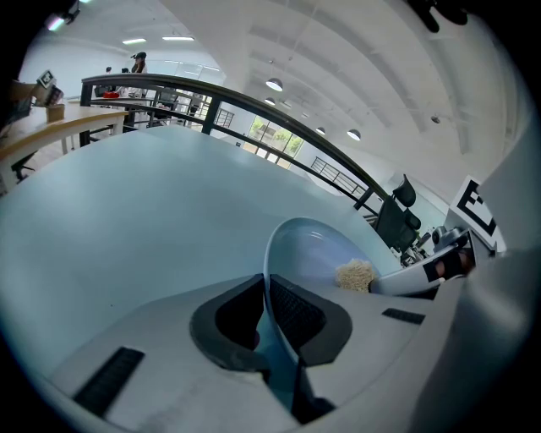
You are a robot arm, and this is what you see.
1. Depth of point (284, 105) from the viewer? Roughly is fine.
It's 493cm away.
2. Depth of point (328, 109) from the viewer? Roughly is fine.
It's 442cm away.
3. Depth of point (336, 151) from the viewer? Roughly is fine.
It's 78cm away.
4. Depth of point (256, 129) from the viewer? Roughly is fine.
It's 546cm away.
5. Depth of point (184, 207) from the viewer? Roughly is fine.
It's 15cm away.
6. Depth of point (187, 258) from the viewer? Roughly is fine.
It's 11cm away.
